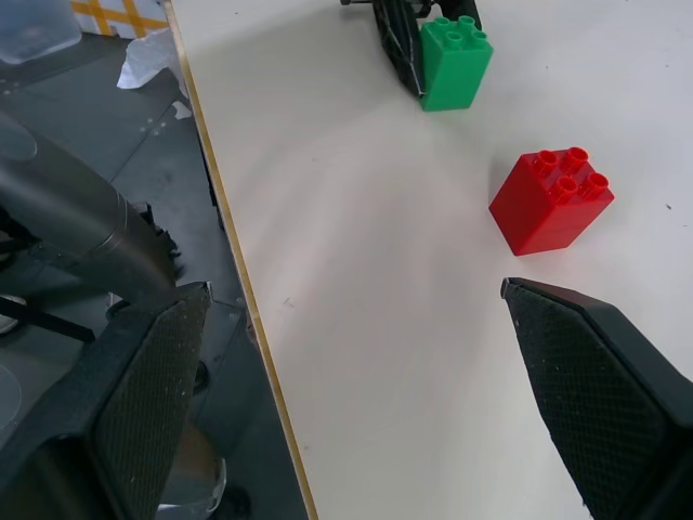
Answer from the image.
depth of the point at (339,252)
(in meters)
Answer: It's roughly 0.191 meters from the lens.
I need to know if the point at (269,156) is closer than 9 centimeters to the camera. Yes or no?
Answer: No
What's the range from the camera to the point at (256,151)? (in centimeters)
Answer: Close to 22.1 centimeters.
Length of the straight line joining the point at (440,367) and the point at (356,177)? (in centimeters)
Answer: Just about 10.3 centimeters.
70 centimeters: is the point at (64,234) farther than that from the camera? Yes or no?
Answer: No
